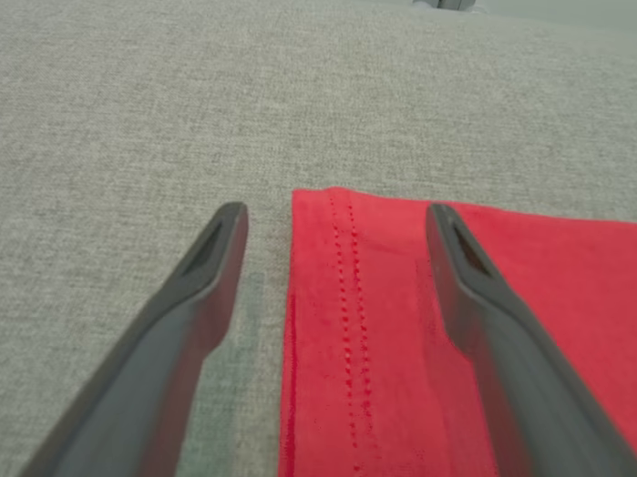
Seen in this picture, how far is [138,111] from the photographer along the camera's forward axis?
160 mm

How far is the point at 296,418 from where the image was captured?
103 millimetres

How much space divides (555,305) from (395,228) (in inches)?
1.92

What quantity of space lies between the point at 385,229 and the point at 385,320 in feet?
0.095

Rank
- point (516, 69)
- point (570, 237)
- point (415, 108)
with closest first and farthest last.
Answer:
1. point (570, 237)
2. point (415, 108)
3. point (516, 69)

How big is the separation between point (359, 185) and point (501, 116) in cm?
7.4

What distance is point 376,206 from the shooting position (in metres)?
0.139

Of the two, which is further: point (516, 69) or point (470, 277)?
point (516, 69)

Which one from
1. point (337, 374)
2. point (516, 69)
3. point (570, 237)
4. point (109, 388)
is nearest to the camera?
point (109, 388)

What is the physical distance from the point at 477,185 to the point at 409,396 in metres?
0.076

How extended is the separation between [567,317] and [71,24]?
0.231m

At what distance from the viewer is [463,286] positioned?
0.082m

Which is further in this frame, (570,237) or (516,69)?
(516,69)

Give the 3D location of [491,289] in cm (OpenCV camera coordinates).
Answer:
(3.1, 0.9, 8.1)

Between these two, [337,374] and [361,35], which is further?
[361,35]

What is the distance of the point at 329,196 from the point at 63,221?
0.079 meters

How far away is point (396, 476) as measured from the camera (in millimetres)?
99

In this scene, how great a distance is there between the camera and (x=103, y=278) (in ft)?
0.395

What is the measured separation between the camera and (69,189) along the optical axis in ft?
0.450

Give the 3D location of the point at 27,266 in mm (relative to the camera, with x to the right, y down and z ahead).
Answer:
(-79, 7, 121)

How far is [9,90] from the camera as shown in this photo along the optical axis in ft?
0.536

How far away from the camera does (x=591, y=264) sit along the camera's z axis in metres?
0.133

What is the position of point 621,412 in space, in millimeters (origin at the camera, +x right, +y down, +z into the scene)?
(73, 42, 109)
